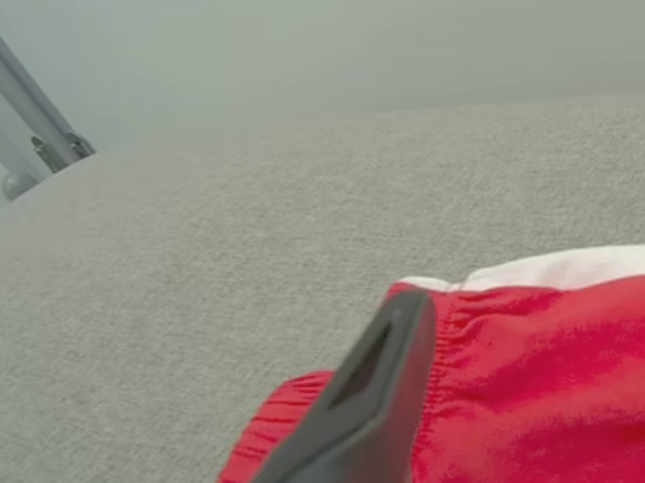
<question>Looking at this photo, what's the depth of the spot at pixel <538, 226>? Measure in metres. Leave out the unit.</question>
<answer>0.263</answer>
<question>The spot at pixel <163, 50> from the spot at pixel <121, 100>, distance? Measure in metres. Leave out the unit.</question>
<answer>0.153</answer>
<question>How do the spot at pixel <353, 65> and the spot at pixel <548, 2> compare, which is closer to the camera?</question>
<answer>spot at pixel <548, 2></answer>
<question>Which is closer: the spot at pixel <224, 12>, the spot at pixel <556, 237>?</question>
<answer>spot at pixel <556, 237></answer>
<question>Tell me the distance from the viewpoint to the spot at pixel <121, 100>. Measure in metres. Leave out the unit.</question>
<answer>1.089</answer>
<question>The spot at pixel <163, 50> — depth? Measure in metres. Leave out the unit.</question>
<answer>0.963</answer>
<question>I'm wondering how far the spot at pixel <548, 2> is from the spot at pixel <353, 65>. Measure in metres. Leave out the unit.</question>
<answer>0.248</answer>
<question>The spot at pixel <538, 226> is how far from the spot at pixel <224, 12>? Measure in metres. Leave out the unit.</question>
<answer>0.669</answer>
